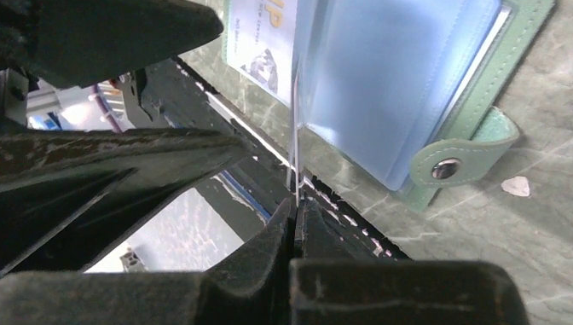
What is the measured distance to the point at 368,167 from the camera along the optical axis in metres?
0.179

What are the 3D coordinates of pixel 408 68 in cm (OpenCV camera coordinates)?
(4.9, -3.7, 14.3)

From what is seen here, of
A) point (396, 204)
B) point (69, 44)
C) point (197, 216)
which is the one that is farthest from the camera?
point (197, 216)

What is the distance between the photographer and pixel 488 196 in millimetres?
147

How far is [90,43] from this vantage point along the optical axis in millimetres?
143

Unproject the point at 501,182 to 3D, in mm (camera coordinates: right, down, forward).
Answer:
(86, 8, 140)

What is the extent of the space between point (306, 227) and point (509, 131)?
8.5cm

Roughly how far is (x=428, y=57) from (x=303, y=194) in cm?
13.2

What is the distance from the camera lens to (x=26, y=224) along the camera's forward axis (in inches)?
4.55

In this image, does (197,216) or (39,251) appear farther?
(197,216)

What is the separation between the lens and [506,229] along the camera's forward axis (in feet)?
0.480

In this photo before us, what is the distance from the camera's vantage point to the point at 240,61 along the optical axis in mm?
221

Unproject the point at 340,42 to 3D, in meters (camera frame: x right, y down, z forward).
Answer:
(0.024, -0.053, 0.162)

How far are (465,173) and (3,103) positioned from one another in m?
0.174

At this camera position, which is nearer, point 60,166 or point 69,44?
point 60,166

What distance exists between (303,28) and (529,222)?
129mm

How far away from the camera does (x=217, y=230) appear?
370 millimetres

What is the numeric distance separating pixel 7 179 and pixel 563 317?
195 mm

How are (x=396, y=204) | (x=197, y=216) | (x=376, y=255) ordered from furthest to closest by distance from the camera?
(x=197, y=216) > (x=376, y=255) > (x=396, y=204)

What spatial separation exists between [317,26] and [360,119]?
0.047 m

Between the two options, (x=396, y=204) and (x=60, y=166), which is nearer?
(x=60, y=166)

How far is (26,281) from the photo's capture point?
0.035 metres

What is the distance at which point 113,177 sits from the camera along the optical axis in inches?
4.43
